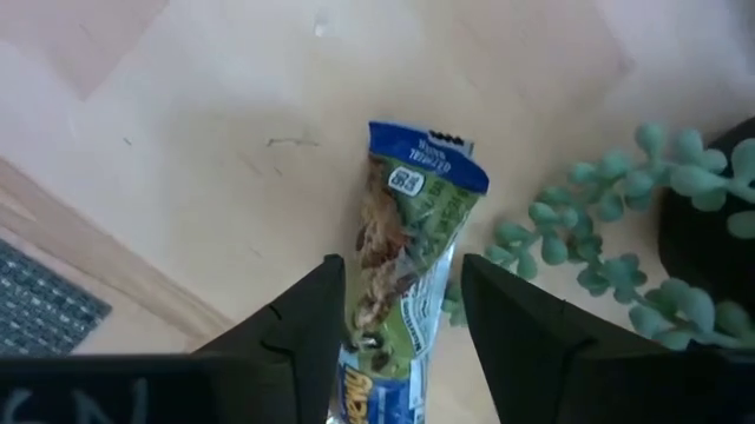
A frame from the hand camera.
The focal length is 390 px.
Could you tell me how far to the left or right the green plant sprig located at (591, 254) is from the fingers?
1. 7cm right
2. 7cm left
1.
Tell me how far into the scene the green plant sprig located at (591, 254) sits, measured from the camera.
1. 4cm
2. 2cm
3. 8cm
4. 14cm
4.
